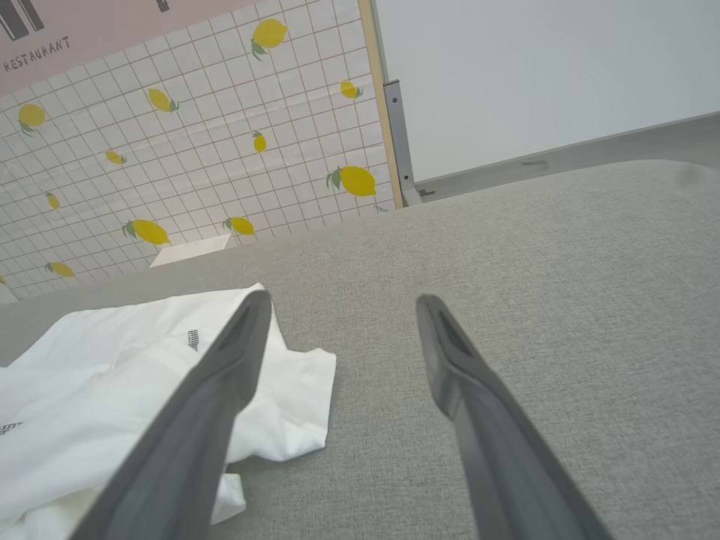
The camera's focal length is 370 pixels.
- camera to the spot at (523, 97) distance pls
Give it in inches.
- 40.6 inches.
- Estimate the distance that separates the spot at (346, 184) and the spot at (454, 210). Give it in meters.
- 0.552 meters.
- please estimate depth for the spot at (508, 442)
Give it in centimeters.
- 6.8 centimeters.
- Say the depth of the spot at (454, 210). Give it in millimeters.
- 432 millimeters.
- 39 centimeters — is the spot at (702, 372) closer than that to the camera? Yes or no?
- Yes.
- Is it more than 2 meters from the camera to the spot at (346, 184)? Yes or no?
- No.
